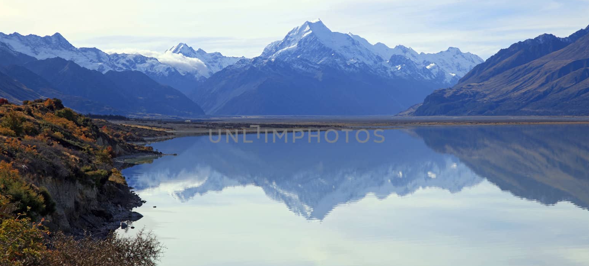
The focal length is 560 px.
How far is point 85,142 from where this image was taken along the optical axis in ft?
198

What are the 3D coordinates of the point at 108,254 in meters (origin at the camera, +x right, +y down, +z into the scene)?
(-5.89, 3.84, 17.81)

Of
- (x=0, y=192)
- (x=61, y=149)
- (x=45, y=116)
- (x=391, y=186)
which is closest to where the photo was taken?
(x=0, y=192)

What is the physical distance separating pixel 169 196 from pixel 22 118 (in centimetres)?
1449

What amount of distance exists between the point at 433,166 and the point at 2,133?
171 feet

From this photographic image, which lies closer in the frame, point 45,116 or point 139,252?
point 139,252

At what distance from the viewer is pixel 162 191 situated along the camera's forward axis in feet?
167

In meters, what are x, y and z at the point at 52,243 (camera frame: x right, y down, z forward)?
(-8.20, 3.73, 19.10)

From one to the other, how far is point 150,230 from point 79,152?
804 inches

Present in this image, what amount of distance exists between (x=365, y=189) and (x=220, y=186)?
14.6 meters

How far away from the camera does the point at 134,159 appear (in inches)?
3018

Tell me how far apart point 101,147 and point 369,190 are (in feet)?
102

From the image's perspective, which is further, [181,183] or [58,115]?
[58,115]

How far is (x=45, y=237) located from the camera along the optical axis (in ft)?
76.3

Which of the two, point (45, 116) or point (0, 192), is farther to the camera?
point (45, 116)

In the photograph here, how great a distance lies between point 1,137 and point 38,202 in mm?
14664

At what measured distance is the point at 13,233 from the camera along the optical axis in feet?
57.1

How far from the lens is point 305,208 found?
4252cm

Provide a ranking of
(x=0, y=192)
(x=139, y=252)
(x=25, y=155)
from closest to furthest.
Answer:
(x=139, y=252) → (x=0, y=192) → (x=25, y=155)

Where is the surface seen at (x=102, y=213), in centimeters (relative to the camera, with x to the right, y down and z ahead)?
(-1189, 499, 3498)

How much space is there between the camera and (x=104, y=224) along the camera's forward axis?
1309 inches

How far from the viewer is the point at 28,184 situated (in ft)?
89.5

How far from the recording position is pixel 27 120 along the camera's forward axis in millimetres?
51451
